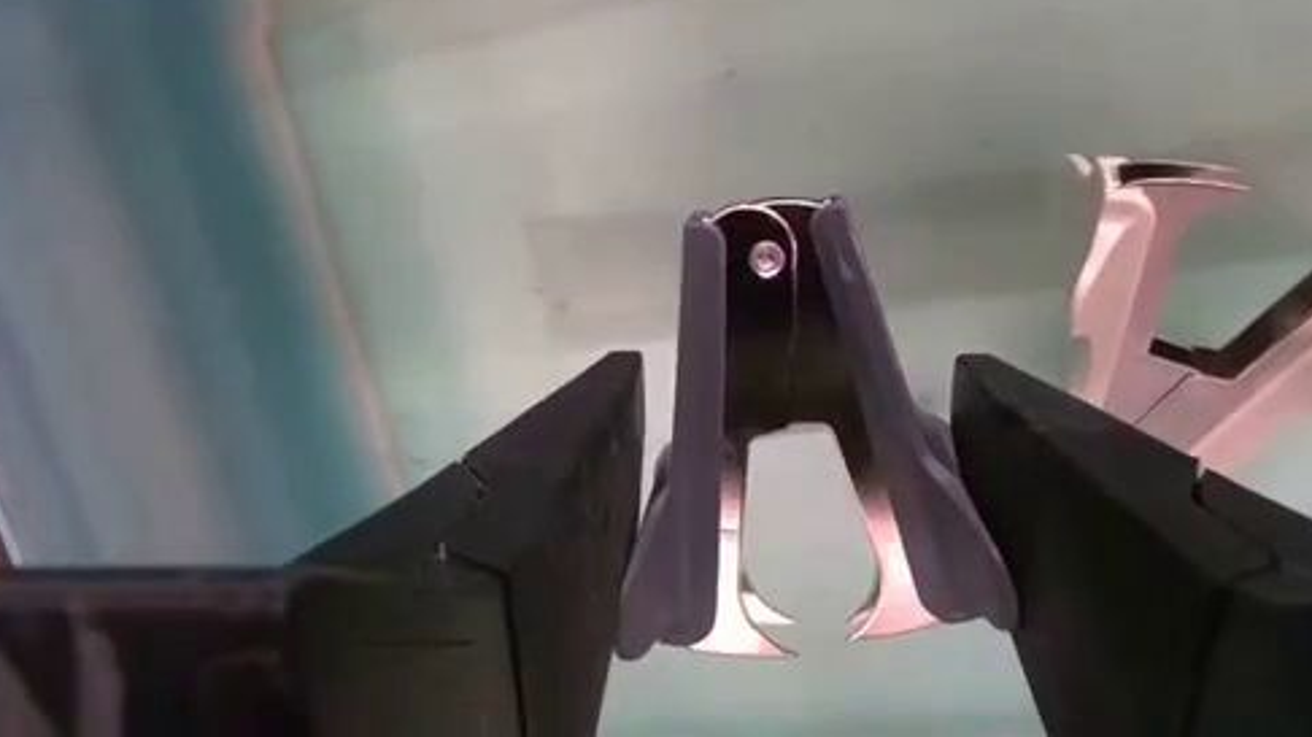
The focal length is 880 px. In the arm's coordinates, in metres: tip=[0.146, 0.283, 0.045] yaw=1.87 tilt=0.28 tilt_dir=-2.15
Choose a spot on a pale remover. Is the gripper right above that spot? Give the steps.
Pale remover: at (1264, 328)
Where the gripper would land: (802, 412)
Gap right in the image ~ 0.063 m
Gap up in the image ~ 0.007 m
Image right, in the arm's axes = (cos(yaw), sin(yaw)) = (cos(1.87), sin(1.87)) = (-0.295, 0.956)
Image up, in the arm's axes = (-sin(yaw), cos(yaw)) = (-0.956, -0.295)
Move = gap right * image right + gap up * image up = 0.063 * (-0.295, 0.956) + 0.007 * (-0.956, -0.295) = (-0.025, 0.058) m
Target = tip + move = (0.146, 0.283) + (-0.025, 0.058) = (0.121, 0.341) m
Distance to move = sqrt((-0.025)**2 + 0.058**2) = 0.063 m
Lined up (within 0.02 m)? 0.063 >= 0.02, so no
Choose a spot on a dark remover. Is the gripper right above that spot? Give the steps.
Dark remover: at (781, 355)
Where the gripper would land: (802, 412)
Gap right in the image ~ -0.003 m
Gap up in the image ~ 0.007 m
Image right, in the arm's axes = (cos(yaw), sin(yaw)) = (cos(1.87), sin(1.87)) = (-0.295, 0.956)
Image up, in the arm's axes = (-sin(yaw), cos(yaw)) = (-0.956, -0.295)
Move = gap right * image right + gap up * image up = -0.003 * (-0.295, 0.956) + 0.007 * (-0.956, -0.295) = (-0.006, -0.005) m
Target = tip + move = (0.146, 0.283) + (-0.006, -0.005) = (0.140, 0.278) m
Distance to move = sqrt((-0.006)**2 + (-0.005)**2) = 0.008 m
Lined up (within 0.02 m)? 0.008 < 0.02, so yes
